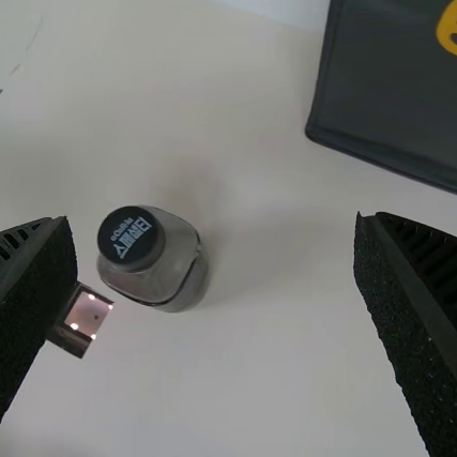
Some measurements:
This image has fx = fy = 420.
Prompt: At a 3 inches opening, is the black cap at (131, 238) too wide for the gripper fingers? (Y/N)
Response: N

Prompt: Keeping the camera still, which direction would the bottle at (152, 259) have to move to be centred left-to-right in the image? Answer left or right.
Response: right

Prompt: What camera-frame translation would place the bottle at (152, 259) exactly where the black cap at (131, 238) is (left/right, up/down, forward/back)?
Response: left 0.5 inches, up 0.5 inches and back 0.1 inches

